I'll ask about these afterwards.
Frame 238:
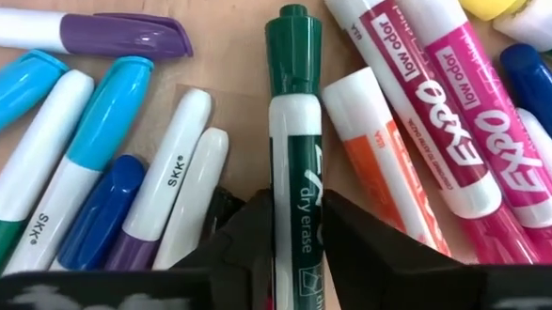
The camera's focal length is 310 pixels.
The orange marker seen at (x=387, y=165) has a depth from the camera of 0.096 m.
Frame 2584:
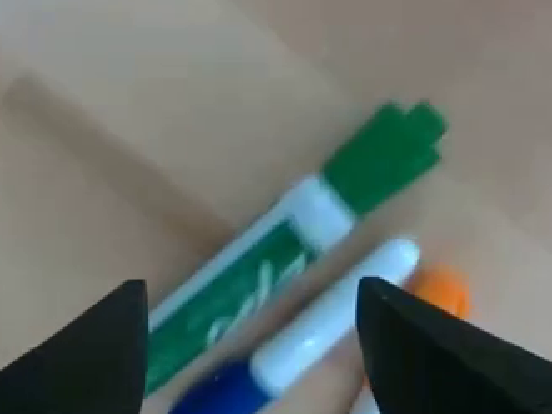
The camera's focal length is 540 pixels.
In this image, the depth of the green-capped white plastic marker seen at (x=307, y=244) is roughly 0.124 m.
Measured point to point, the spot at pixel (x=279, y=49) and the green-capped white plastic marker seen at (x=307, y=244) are 0.046 m apart.
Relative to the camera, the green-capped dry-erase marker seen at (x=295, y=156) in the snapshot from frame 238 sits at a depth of 0.091 m.
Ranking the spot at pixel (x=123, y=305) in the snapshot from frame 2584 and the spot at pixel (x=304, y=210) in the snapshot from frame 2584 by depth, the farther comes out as the spot at pixel (x=304, y=210) in the snapshot from frame 2584.
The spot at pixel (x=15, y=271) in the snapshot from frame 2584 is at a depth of 0.145 m.
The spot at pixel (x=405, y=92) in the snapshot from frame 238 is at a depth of 0.099 m.
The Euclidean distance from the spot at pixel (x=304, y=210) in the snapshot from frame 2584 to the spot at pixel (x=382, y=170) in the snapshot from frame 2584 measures 0.019 m.
